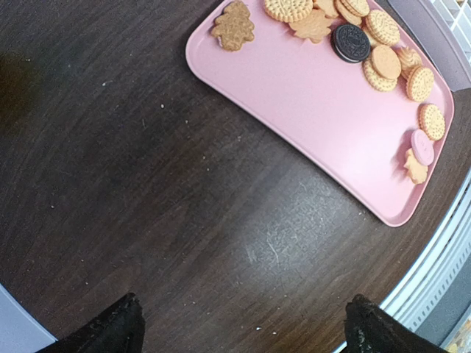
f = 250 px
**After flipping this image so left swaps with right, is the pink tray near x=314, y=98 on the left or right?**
left

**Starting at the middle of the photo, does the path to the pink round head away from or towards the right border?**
towards

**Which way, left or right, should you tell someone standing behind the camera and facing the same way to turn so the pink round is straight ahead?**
right

